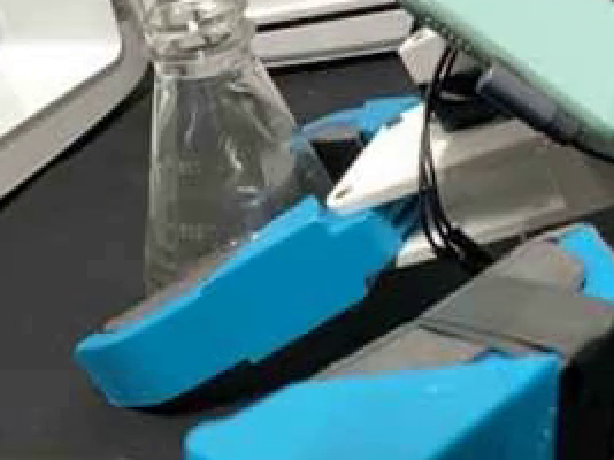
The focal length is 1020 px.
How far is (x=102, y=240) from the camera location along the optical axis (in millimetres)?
458

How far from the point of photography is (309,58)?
58.0 centimetres

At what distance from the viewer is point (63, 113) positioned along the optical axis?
53.8 cm

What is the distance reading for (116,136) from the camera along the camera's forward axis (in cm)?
55.6

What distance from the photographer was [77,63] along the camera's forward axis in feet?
1.872

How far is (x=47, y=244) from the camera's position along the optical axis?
1.522 ft

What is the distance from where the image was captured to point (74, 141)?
0.559m

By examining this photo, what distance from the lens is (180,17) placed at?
331mm

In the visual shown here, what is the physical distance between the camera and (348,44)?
572mm
